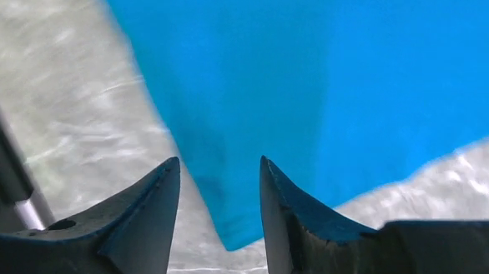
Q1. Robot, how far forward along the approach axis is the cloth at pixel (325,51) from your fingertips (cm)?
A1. 7.9 centimetres

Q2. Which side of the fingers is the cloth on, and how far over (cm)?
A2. right by 6.1 centimetres

